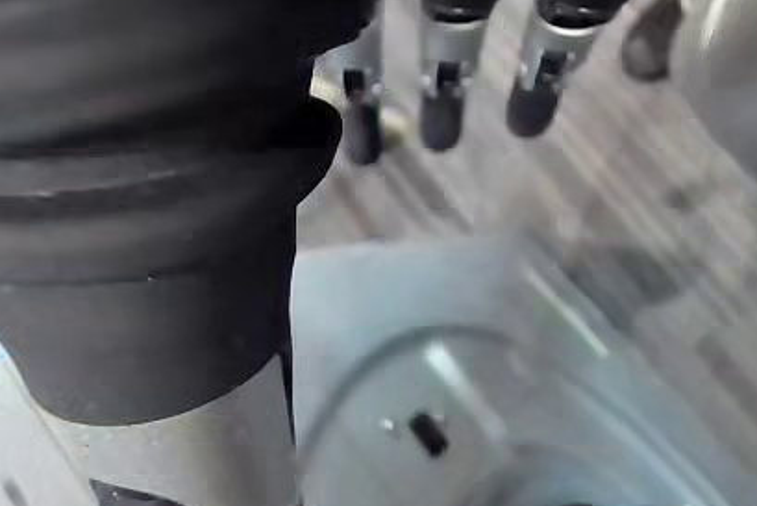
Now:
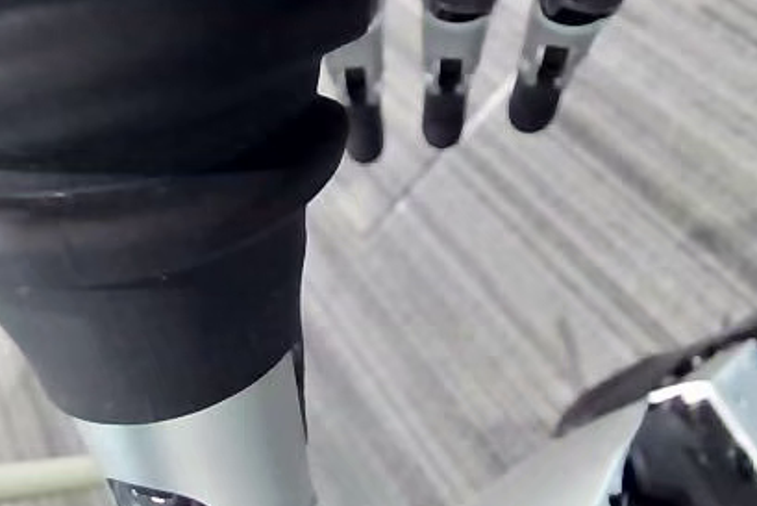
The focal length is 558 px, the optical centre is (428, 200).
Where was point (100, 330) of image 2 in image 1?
on the gripper
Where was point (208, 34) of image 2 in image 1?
on the gripper
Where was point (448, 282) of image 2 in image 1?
out of view
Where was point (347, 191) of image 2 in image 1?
out of view
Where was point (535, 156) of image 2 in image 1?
out of view
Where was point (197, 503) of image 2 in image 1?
on the gripper
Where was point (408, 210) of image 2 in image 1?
out of view
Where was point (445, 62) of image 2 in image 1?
on the gripper
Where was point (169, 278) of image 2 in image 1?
on the gripper
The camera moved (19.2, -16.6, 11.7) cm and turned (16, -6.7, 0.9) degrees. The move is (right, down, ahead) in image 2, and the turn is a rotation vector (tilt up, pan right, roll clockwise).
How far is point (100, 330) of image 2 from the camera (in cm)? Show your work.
In image 1: it moves with the camera, so can't triangulate
Estimated depth ~ 5.7 cm
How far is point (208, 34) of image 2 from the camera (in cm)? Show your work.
In image 1: it moves with the camera, so can't triangulate
Estimated depth ~ 4.7 cm
